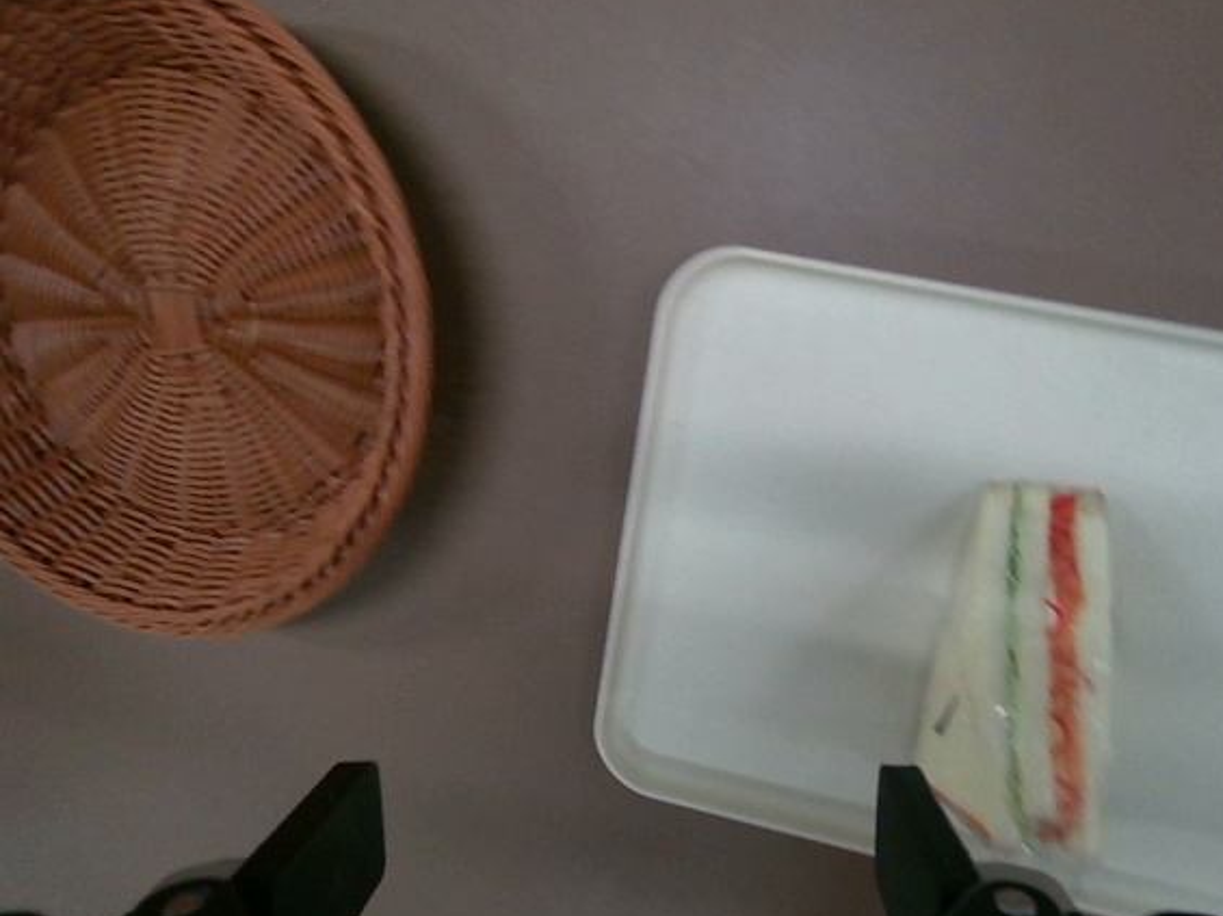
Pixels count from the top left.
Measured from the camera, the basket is 40.2 centimetres away.
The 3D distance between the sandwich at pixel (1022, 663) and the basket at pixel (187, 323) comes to 42.1 centimetres.
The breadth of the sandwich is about 7.3 centimetres.
